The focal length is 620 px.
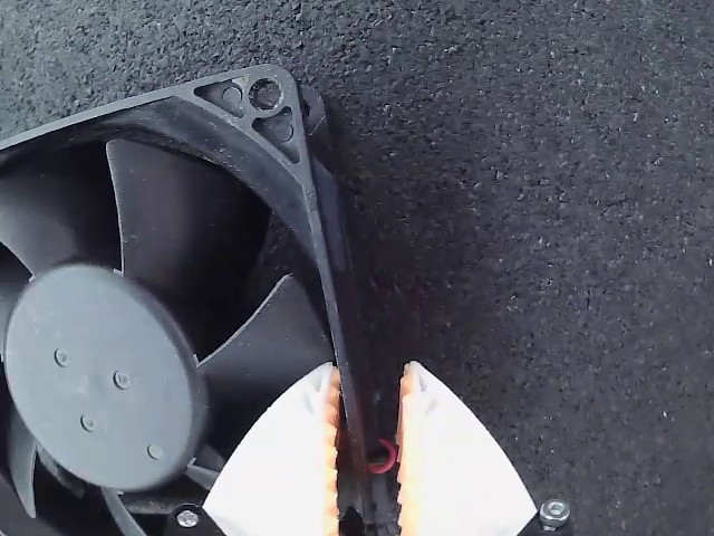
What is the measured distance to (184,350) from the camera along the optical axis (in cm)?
9.4

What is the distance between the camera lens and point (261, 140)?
83 millimetres

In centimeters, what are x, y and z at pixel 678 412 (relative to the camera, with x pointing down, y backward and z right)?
(3.1, -12.3, 7.3)

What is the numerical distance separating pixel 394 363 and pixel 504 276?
0.03 metres

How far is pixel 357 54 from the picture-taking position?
4.41 inches

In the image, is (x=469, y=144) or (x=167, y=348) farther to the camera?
(x=469, y=144)

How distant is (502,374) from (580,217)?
0.118 feet

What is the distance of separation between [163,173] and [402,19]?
55mm

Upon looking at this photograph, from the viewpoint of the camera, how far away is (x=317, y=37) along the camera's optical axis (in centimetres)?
11.2

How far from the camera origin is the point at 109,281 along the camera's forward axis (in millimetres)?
92

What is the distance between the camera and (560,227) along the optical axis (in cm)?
11.6

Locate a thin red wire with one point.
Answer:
[382, 469]

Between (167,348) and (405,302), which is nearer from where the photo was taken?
(167,348)

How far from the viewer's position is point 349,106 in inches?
4.50

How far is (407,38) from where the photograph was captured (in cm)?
11.1

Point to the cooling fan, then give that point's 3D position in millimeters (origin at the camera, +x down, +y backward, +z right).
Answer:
(135, 336), at (9, -93, -37)

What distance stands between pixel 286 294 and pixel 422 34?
0.06 m

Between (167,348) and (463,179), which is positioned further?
(463,179)

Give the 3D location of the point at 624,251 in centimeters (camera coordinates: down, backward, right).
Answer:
(-0.6, -11.6, 5.3)
